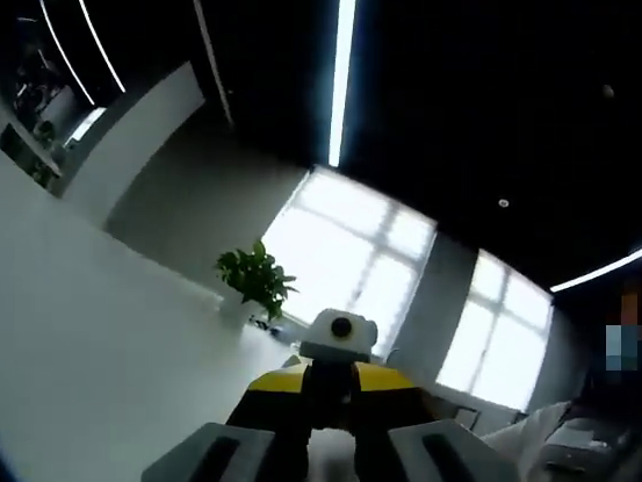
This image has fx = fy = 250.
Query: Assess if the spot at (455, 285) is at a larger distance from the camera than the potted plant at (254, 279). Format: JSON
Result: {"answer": true}
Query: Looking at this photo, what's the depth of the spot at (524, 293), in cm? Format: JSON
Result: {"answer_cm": 240.6}
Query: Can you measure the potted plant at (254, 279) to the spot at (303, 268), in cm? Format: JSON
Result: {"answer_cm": 160.2}
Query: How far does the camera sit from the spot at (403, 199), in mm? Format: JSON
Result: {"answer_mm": 2950}
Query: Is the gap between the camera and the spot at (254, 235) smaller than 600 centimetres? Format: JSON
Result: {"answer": true}
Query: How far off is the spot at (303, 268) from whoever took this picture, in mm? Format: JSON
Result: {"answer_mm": 2573}
